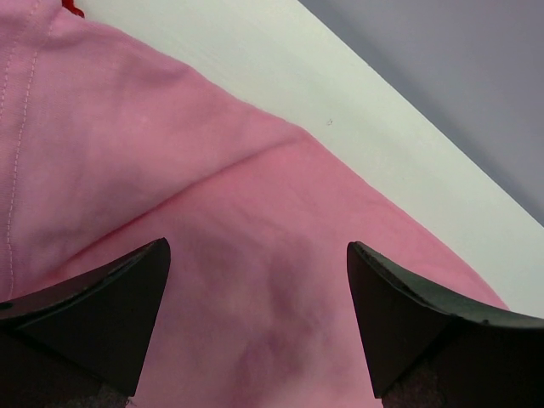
Estimate the real-world distance between the spot at pixel column 525, row 43 and the spot at pixel column 454, row 157. Answer in inches.

My estimate is 3.4 inches.

From where this photo was taken, how far away is the spot at pixel column 525, row 43? Answer in inches.

Roughly 6.8 inches from the viewpoint.

Can you tell me whether the spot at pixel column 145, row 186 or the spot at pixel column 331, row 138 is closer to the camera?

The spot at pixel column 145, row 186 is closer.

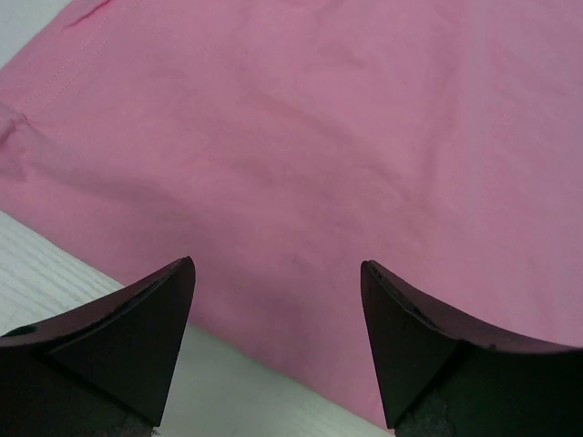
Estimate the real-world distance between the spot at pixel column 135, row 284 and the spot at pixel column 33, row 59. Answer in inches.

My estimate is 5.4 inches.

From where this photo was taken, how far away is the spot at pixel column 112, row 90? Answer in inches.

Roughly 7.1 inches from the viewpoint.

Can you tell me whether the spot at pixel column 475, row 198 or the spot at pixel column 163, row 338 is closer to the camera?

The spot at pixel column 163, row 338 is closer.

